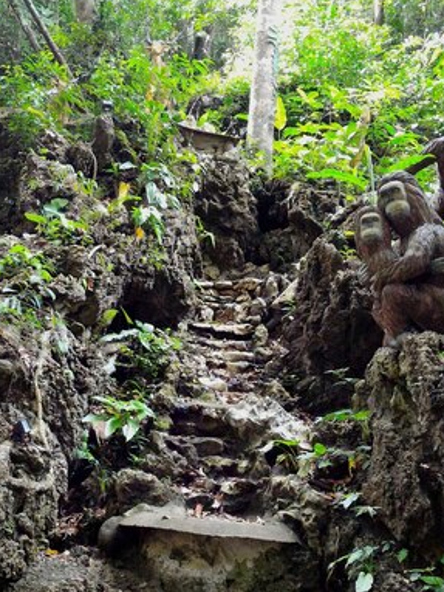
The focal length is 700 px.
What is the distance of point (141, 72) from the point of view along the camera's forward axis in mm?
10230

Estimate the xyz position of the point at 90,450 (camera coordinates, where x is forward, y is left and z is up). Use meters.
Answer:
(5.96, 1.14, -1.33)

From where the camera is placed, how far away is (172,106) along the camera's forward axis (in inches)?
454

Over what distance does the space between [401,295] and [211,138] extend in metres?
7.49

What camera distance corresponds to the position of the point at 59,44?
1203cm

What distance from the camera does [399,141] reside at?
27.7 feet

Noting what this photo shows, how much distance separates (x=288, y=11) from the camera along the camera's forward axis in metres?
15.2

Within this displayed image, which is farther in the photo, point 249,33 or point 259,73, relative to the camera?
point 249,33

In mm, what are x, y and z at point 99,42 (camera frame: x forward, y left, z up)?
(12700, 2226, 4590)

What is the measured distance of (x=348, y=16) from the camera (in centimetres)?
1624

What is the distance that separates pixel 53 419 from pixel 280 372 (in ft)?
8.98

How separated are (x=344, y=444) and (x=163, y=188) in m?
4.66

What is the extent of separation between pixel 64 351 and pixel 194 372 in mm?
1721

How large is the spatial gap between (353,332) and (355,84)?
7391 millimetres

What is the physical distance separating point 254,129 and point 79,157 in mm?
3872

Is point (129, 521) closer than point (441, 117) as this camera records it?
Yes

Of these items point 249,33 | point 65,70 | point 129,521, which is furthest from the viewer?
point 249,33

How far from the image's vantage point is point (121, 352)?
23.1 feet

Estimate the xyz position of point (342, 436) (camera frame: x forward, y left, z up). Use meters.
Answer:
(5.76, -0.98, -1.14)

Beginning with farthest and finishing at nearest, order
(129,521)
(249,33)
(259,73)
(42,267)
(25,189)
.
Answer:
(249,33)
(259,73)
(25,189)
(42,267)
(129,521)

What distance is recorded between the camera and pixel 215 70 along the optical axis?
16.5 meters

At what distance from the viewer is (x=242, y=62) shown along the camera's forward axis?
1525cm
